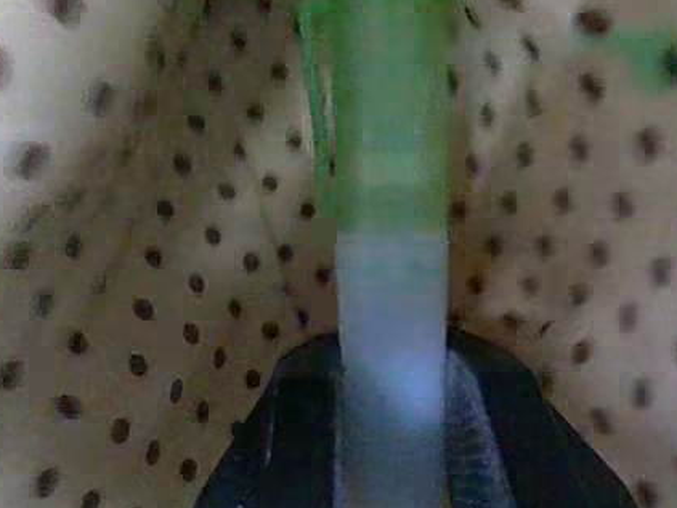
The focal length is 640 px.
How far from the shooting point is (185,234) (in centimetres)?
10.7

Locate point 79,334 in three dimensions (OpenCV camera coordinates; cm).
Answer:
(-3.8, 1.2, 9.2)

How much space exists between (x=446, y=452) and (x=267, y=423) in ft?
0.092

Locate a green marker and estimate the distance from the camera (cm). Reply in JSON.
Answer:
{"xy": [389, 153], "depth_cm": 8.2}

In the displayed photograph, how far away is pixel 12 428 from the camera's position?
8.0 centimetres

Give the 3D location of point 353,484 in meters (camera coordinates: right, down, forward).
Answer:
(0.002, 0.032, 0.085)

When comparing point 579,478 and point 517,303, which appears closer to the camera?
point 579,478

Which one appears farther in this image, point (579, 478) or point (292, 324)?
point (292, 324)

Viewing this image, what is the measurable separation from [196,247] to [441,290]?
1.76 inches

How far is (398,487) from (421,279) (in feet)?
0.096

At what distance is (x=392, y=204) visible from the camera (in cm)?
8.3

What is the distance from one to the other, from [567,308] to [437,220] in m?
0.026

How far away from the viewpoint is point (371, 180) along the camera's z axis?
0.082 metres

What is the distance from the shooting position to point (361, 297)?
84mm

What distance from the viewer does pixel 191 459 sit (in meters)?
0.101

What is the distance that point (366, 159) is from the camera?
0.082 meters

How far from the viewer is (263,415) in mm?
72
